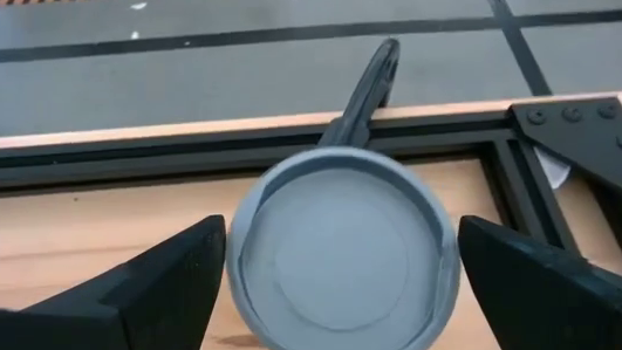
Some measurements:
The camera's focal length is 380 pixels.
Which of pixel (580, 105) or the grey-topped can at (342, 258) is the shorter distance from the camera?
I'd say the grey-topped can at (342, 258).

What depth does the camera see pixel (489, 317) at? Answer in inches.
About 3.9 in from the camera.

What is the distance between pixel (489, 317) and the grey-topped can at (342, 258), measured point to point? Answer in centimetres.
My estimate is 4.1 cm.

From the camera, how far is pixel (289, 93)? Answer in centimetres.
Depth: 129.0 cm.

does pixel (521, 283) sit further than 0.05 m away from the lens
Yes.

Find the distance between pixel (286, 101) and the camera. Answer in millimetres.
Maybe 1274 mm.

